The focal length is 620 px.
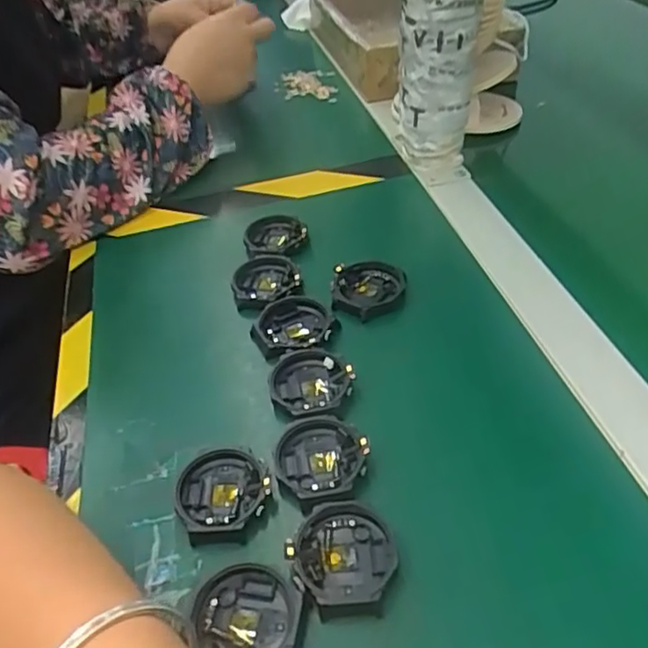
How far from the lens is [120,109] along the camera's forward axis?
0.53 metres

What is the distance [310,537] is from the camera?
30.1 centimetres

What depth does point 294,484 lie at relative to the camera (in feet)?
1.06

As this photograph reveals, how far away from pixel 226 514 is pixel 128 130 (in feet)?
1.20

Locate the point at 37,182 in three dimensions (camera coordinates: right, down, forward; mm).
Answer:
(-216, -107, 458)

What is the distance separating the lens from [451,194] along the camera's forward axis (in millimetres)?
516

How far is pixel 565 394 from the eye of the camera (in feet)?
1.22

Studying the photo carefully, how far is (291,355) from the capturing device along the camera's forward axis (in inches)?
15.28

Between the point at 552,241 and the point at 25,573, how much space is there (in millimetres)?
524

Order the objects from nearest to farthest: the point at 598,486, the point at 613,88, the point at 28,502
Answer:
the point at 28,502, the point at 598,486, the point at 613,88

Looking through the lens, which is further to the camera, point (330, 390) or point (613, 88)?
point (613, 88)

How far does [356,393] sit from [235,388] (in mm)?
75

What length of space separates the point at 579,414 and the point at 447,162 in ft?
0.90

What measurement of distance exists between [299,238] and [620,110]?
2.104ft

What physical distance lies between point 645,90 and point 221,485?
2.801ft

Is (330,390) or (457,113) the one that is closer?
(330,390)

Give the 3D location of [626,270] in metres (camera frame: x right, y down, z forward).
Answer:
(0.318, -0.057, 0.661)

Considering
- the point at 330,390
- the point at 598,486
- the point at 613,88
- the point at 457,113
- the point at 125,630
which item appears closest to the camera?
the point at 125,630

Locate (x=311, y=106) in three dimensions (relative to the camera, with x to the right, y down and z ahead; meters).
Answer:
(-0.014, -0.241, 0.684)

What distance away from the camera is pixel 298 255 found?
477 mm

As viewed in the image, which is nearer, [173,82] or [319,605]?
[319,605]

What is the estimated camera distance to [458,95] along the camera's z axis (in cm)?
48.9

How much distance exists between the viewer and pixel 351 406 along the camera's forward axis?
364 mm
